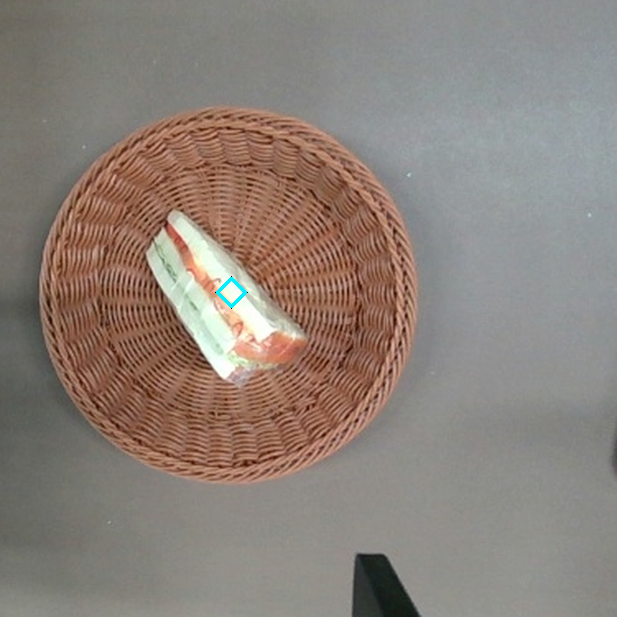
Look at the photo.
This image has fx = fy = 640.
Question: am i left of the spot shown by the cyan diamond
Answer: yes

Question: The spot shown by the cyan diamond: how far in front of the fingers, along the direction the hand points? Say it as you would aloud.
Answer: thirty centimetres

